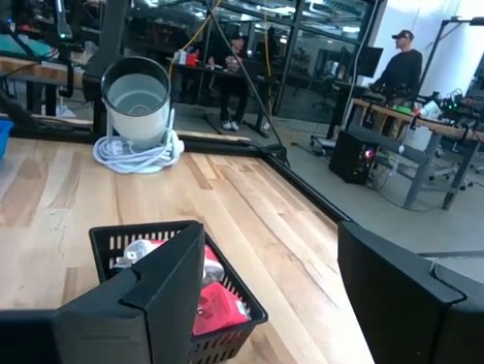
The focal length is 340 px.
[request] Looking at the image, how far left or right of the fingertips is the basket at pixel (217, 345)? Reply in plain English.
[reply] 3.3 cm left, more or less.
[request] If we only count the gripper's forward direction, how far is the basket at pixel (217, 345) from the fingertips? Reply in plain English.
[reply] Approximately 9.9 cm.
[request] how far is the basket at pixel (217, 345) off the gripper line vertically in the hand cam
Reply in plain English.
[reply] That's 14.6 cm down, gripper frame.
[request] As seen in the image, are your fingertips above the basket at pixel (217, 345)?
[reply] Yes.
